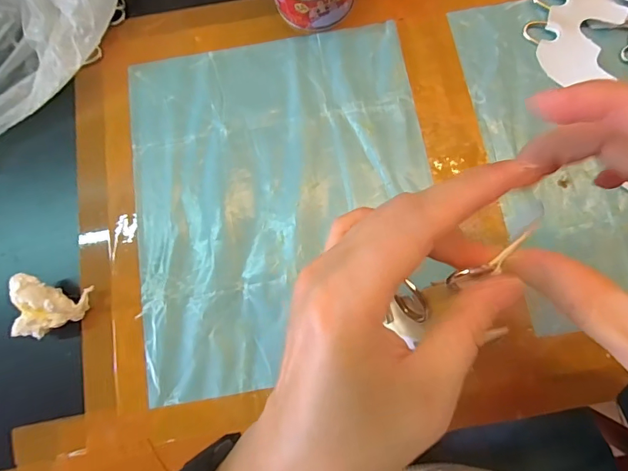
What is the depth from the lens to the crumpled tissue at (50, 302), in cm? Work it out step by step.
Opposite edges: (8, 289), (93, 289)
Actual span parallel to the image plane: about 5.6 cm
Span in the image = 93 - 8 = 85 px
Focal length: about 420 px
Distance from the camera = focal length * actual span / span in the image = 420 * 5.6 / 85 = 27.7 cm
